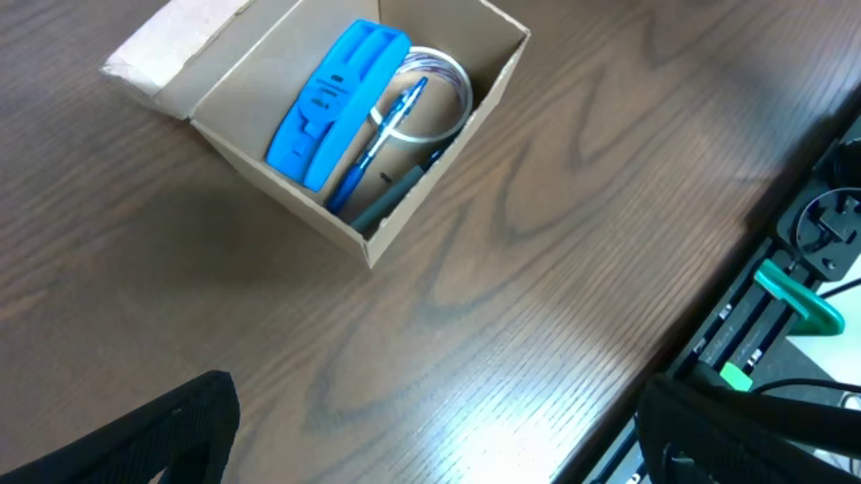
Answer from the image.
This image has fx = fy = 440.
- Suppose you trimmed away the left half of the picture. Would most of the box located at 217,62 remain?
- no
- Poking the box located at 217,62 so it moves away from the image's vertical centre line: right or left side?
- right
